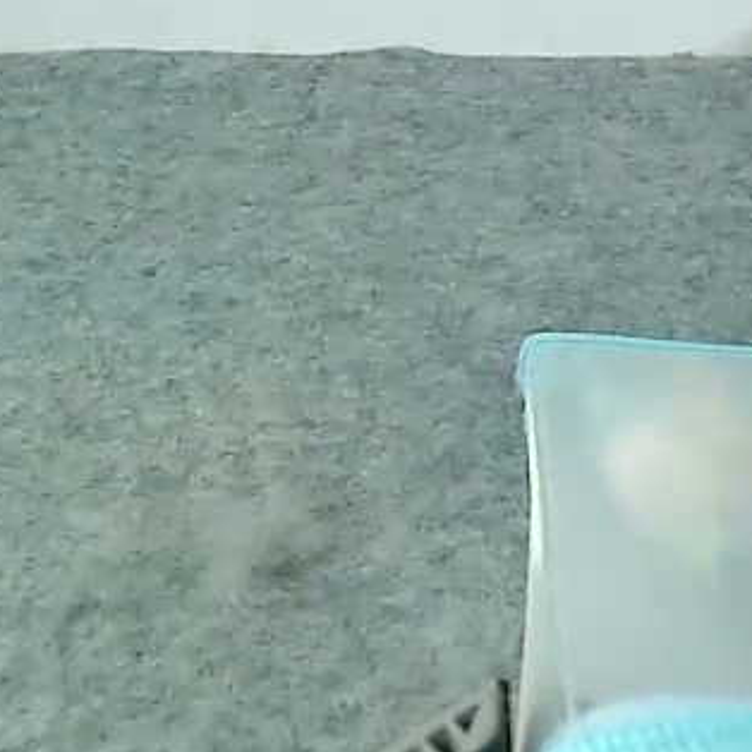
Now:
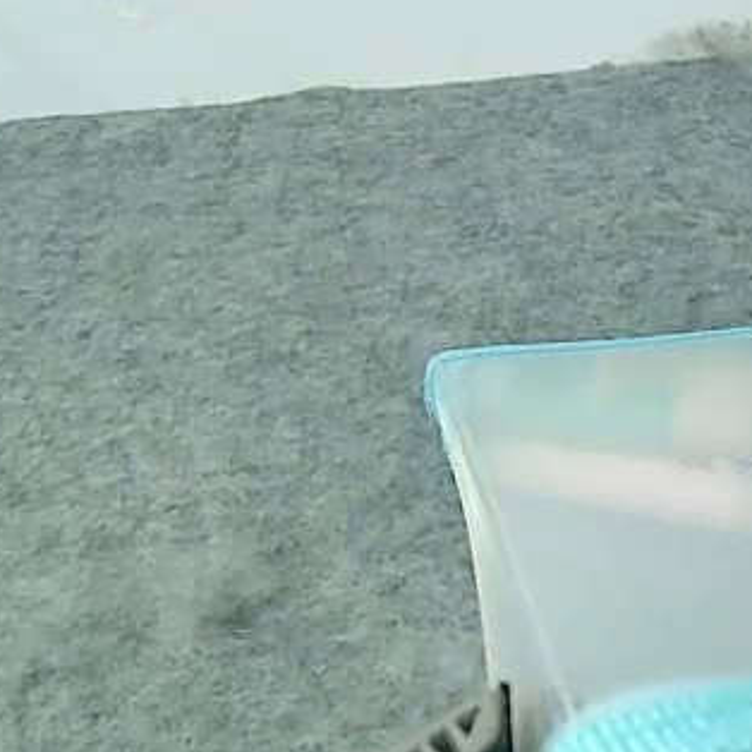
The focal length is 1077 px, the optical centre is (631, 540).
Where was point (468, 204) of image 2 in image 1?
[540, 180]
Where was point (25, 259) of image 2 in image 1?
[94, 191]
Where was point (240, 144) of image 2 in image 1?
[316, 97]
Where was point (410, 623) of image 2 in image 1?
[457, 593]
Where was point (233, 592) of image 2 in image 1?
[284, 545]
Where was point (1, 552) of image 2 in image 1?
[54, 481]
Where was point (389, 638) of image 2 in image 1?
[435, 605]
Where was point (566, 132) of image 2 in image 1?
[643, 118]
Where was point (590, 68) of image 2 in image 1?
[671, 55]
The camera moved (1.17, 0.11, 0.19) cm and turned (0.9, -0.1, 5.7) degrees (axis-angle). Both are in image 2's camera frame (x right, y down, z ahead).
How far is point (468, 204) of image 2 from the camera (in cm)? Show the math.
Same point in image 1: (540, 180)
Lens distortion: small
Without the rotation = (540, 180) rotated by (-0.9, 0.1, -5.7) degrees = (508, 209)
Shift in x = 508 - 468 = 40 px
Pixels from centre = 508 - 631 = -123 px
Depth = (focal length * move right - pixels from centre * move ahead) / shift = (1077 * 1.17 - (-123) * 0.19) / 40 = (1260.09 - (-23.37)) / 40 = 1283.46 / 40 = 32.1 cm
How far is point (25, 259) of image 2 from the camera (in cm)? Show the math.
Same point in image 1: (94, 191)
Lens distortion: small
Without the rotation = (94, 191) rotated by (-0.9, 0.1, -5.7) degrees = (68, 264)
Shift in x = 68 - 25 = 43 px
Pixels from centre = 68 - 631 = -563 px
Depth = (focal length * move right - pixels from centre * move ahead) / shift = (1077 * 1.17 - (-563) * 0.19) / 43 = (1260.09 - (-106.97)) / 43 = 1367.06 / 43 = 31.8 cm
